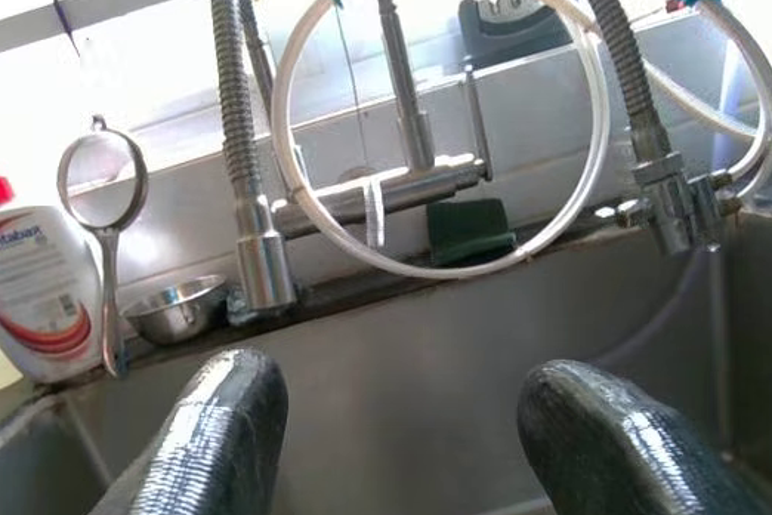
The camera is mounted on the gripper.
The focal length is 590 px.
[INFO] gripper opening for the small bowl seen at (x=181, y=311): 2.9 in.
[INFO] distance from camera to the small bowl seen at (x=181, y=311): 18.0 in.
